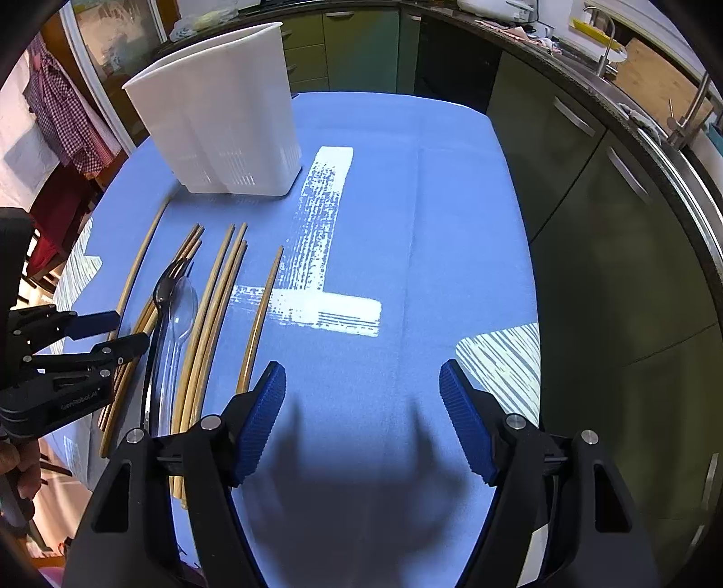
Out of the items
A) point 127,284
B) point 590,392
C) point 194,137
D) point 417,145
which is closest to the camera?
point 194,137

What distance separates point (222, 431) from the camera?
0.067 m

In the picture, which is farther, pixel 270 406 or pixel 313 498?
pixel 313 498

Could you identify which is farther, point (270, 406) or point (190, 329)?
point (190, 329)

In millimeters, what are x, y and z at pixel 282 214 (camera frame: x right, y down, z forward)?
(-70, -76, 238)

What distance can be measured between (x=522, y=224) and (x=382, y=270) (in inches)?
5.95

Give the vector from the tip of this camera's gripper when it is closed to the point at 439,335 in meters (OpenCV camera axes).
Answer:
(0.056, -0.011, 0.061)

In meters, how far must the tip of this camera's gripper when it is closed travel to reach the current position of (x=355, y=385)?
0.053

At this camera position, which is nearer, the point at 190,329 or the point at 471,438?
the point at 471,438

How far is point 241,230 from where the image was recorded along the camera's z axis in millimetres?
229

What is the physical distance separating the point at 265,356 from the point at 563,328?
0.732m

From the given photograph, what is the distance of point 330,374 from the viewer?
18.1 centimetres

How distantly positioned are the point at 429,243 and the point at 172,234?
253 mm

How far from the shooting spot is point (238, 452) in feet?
0.207

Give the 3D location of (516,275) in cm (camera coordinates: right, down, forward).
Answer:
(13.3, -1.9, 20.7)

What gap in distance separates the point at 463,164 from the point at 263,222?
216 millimetres

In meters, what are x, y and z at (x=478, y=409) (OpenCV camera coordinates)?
(0.038, 0.036, 0.079)

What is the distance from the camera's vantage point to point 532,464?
0.052 m

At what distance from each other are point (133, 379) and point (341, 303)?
0.199m

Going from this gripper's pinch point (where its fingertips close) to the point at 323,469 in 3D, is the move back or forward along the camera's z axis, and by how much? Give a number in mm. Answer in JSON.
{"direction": "forward", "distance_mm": 26}

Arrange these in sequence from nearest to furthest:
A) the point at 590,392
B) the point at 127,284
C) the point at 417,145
the point at 127,284 < the point at 417,145 < the point at 590,392

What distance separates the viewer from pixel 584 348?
0.509m

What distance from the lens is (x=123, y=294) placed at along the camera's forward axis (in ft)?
0.676

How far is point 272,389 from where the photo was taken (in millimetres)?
98

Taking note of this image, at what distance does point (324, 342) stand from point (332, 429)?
6.0cm

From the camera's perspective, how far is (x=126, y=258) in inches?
9.03

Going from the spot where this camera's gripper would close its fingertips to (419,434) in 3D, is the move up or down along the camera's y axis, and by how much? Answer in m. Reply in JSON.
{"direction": "down", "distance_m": 0.052}
